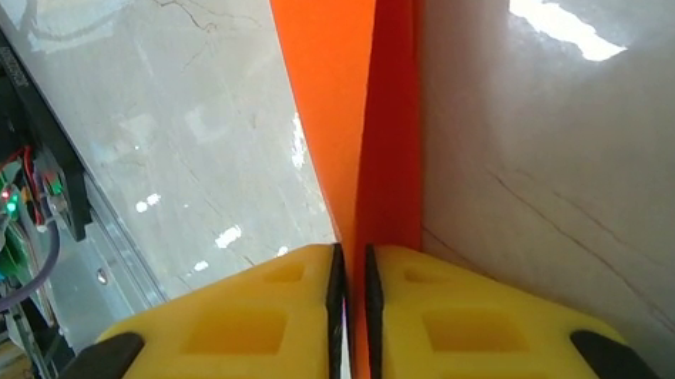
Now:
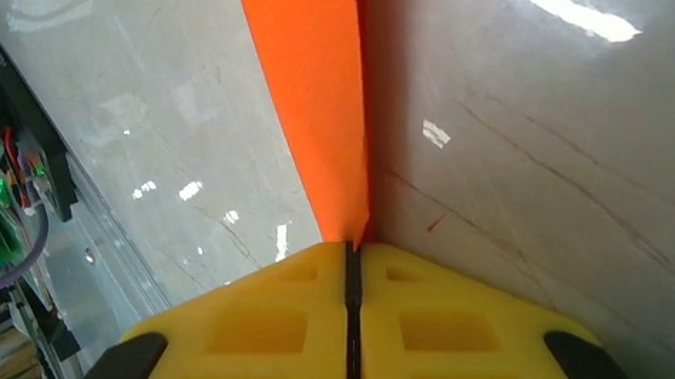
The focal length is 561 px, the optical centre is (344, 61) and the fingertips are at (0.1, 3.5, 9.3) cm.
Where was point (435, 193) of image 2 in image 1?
[462, 250]
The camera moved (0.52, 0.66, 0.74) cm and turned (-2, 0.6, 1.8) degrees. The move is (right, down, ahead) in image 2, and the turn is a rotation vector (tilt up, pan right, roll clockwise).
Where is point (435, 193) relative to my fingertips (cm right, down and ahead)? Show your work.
Same point in image 1: (462, 250)
Lens distortion: small
Without the rotation = (462, 250) rotated by (2, -0.6, -1.8) degrees = (460, 224)
Shift in y = 224 - 193 = 31 px
Pixels from centre = 224 - 61 = 163 px
Depth = (focal length * move down - pixels from centre * move ahead) / shift = (561 * 0.66 - 163 * 0.74) / 31 = (370.26 - 120.62) / 31 = 249.64 / 31 = 8.1 cm
Right of the camera = (x - centre x) * depth / focal length = (435 - 344) * 8.1 / 561 = 1.3 cm
Down from the camera = (y - centre y) * depth / focal length = (193 - 61) * 8.1 / 561 = 1.9 cm
From the fingertips = (right, down, depth) - fingertips = (1.3, 1.9, 8.1) - (0.1, 3.5, 9.3) = (1.2, -1.6, -1.2) cm
If I closed now, would that point be between the fingertips? no
